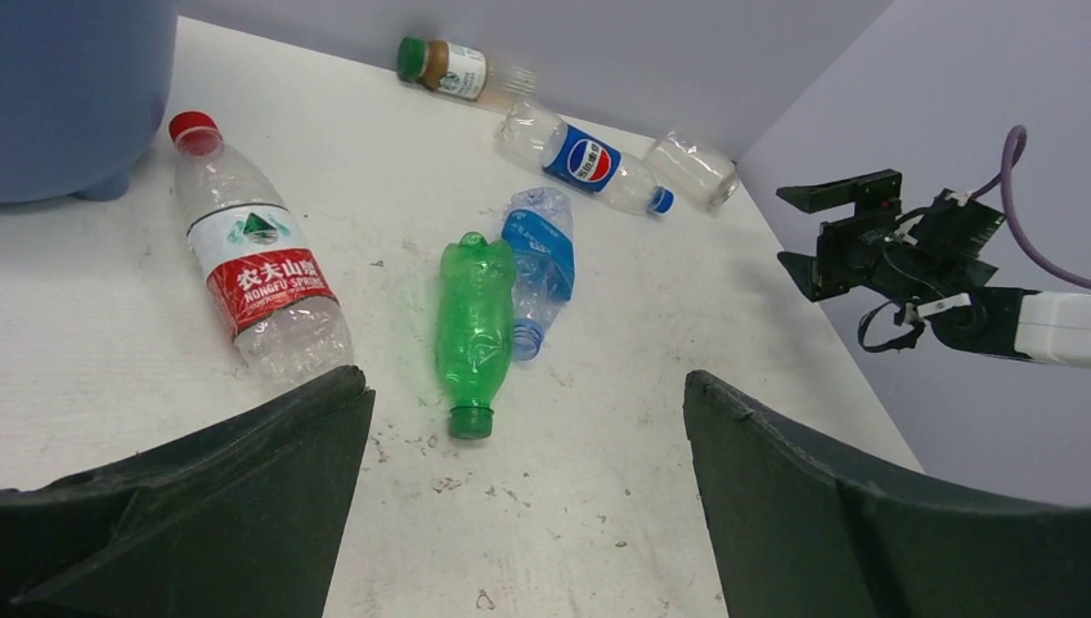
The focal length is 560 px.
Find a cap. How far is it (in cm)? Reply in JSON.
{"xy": [414, 48], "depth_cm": 59.8}
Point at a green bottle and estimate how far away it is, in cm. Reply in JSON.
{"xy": [479, 263], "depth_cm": 43.7}
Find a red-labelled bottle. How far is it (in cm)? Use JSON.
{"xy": [266, 283], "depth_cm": 34.9}
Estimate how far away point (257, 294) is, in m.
0.345
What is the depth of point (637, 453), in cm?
48.8
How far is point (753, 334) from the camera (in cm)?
68.4
